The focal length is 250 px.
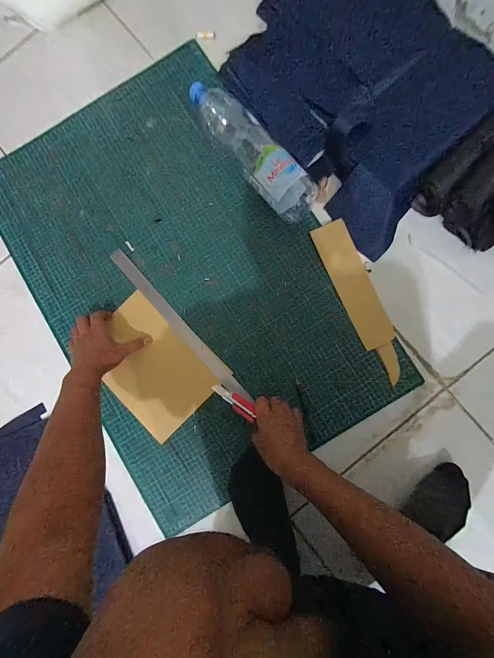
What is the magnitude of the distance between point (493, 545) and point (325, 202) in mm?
709

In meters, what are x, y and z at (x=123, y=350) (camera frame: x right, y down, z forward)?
(-0.237, 0.041, 0.472)

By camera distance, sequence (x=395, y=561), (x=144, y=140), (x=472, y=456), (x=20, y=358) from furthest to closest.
(x=20, y=358) → (x=144, y=140) → (x=472, y=456) → (x=395, y=561)

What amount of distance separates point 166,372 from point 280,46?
0.71 metres

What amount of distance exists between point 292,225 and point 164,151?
1.084 ft

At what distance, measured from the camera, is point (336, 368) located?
0.49 metres

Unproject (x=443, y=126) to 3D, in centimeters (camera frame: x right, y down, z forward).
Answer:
(37.4, -38.5, 47.0)

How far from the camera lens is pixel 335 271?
0.51 meters

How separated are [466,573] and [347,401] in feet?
0.86

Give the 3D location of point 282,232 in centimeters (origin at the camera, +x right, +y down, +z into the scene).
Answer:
(7.3, -20.1, 51.4)

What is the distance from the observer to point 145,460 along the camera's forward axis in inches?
19.78

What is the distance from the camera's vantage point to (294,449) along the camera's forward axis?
389 mm

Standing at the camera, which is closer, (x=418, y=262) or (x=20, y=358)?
(x=418, y=262)

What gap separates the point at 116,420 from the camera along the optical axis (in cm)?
51.0

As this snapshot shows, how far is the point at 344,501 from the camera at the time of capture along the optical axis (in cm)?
33.4

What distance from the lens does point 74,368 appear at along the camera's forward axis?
41.7 centimetres

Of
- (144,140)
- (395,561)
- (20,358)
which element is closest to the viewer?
(395,561)

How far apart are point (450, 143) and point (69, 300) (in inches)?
32.32

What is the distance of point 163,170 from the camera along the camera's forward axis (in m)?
0.54

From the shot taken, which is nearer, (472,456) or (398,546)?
(398,546)

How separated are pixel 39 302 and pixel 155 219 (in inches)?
12.22

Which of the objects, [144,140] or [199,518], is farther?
[144,140]

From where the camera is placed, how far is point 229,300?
0.52 meters
